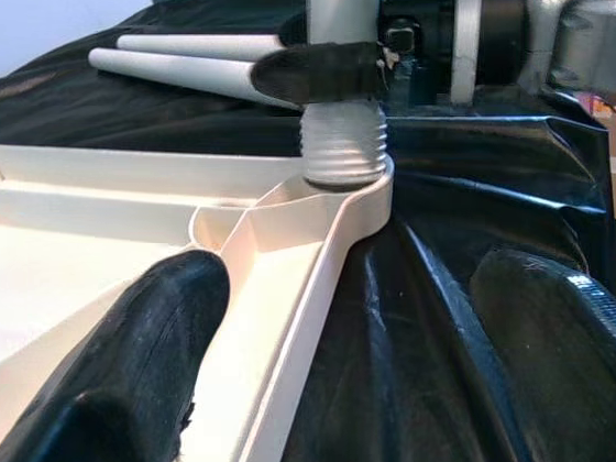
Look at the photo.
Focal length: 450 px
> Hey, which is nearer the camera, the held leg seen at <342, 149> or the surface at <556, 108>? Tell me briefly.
The held leg seen at <342, 149>, it seems.
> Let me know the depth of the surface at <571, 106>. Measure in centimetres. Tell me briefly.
Its depth is about 34.1 centimeters.
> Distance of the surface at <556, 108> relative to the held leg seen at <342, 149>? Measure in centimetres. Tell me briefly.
I'd say 20.2 centimeters.
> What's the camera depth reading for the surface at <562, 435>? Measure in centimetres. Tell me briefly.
Close to 7.1 centimeters.
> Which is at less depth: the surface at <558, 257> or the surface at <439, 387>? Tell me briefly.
The surface at <439, 387> sits closer.
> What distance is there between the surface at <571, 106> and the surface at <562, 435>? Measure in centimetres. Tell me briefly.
Close to 34.3 centimeters.
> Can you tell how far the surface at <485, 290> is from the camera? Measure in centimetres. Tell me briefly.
The camera is 9.5 centimeters from the surface at <485, 290>.
